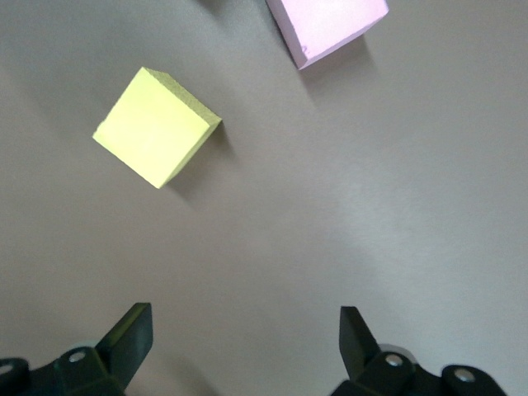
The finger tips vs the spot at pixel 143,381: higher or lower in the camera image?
higher
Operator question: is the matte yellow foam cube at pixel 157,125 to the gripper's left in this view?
yes
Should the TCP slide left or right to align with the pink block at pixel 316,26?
right
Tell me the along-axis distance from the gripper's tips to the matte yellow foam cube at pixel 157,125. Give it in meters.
approx. 0.072 meters
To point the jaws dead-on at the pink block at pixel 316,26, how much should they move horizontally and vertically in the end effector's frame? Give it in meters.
right: 0.043 meters, up: 0.173 meters
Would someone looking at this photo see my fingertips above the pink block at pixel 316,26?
no
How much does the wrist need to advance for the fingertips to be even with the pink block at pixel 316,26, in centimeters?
approx. 6.0 centimeters
